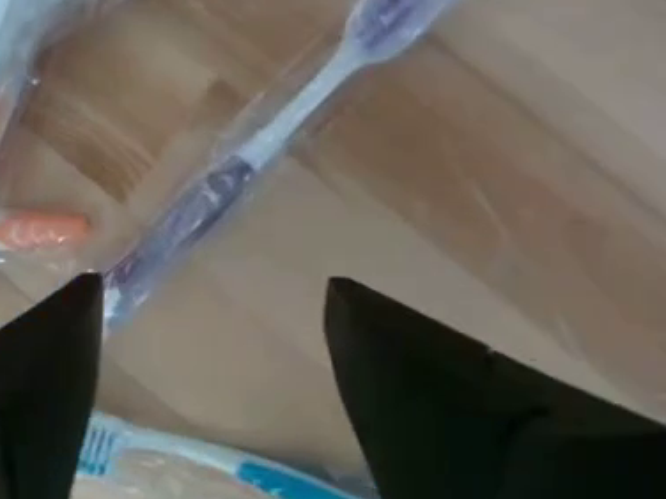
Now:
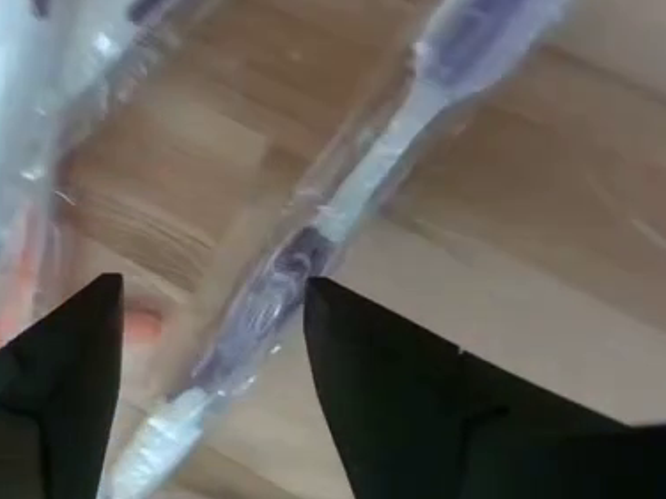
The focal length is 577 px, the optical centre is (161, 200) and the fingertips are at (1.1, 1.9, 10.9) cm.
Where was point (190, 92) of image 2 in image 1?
[155, 22]
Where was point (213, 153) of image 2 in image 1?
[166, 78]
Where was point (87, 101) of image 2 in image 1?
[77, 4]
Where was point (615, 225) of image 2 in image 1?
[459, 191]
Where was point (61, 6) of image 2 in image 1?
out of view
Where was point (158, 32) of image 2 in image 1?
out of view
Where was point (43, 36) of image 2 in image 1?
out of view
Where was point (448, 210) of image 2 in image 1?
[344, 157]
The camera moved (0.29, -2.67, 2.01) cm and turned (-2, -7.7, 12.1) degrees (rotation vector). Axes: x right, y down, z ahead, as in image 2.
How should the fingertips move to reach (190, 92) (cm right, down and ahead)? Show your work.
Match in image 1: (155, 22)
Lens distortion: small
Corrected for the turn = (155, 22) rotated by (2, 7.7, -12.1) degrees = (193, -4)
Disparity in y = -4 - 92 = -96 px
Pixels from centre = -4 - 200 = -204 px
Depth = (focal length * move down - pixels from centre * move ahead) / disparity = (577 * (-2.67) - (-204) * 2.01) / (-96) = (-1540.59 - (-410.04)) / (-96) = -1130.55 / (-96) = 11.8 cm
Right of the camera = (x - centre x) * depth / focal length = (190 - 161) * 11.8 / 577 = 0.6 cm
Down from the camera = (y - centre y) * depth / focal length = (92 - 200) * 11.8 / 577 = -2.2 cm
Offset = (right, down, depth) - fingertips = (0.6, -2.2, 11.8) - (1.1, 1.9, 10.9) = (-0.5, -4.1, 0.9) cm
Between the fingers? no
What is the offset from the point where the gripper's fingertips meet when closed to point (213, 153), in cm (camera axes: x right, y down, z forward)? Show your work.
Match in image 1: (166, 78)
Lens distortion: small
Corrected for the turn = (166, 78) rotated by (2, 7.7, -12.1) degrees = (215, 49)
Disparity in y = 49 - 153 = -104 px
Pixels from centre = 49 - 200 = -151 px
Depth = (focal length * move down - pixels from centre * move ahead) / disparity = (577 * (-2.67) - (-151) * 2.01) / (-104) = (-1540.59 - (-303.51)) / (-104) = -1237.08 / (-104) = 11.9 cm
Right of the camera = (x - centre x) * depth / focal length = (213 - 161) * 11.9 / 577 = 1.1 cm
Down from the camera = (y - centre y) * depth / focal length = (153 - 200) * 11.9 / 577 = -1.0 cm
Offset = (right, down, depth) - fingertips = (1.1, -1.0, 11.9) - (1.1, 1.9, 10.9) = (0.0, -2.9, 1.0) cm
Between the fingers? no
